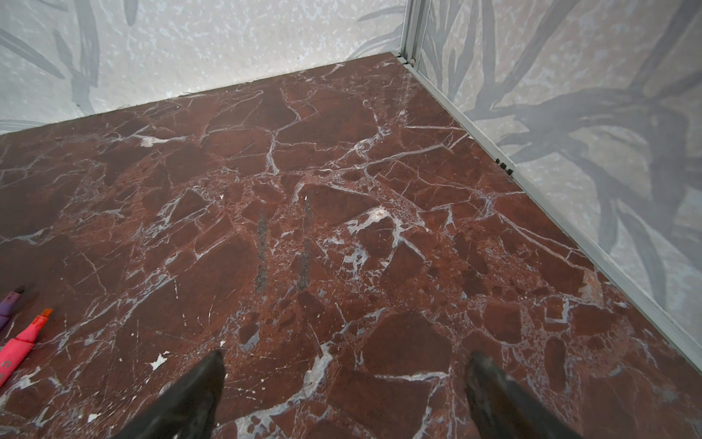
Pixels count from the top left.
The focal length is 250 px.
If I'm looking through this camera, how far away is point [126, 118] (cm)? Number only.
38.8

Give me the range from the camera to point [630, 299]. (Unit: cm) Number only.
23.0

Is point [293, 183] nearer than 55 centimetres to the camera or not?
Yes

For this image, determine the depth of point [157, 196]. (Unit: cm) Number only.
30.2

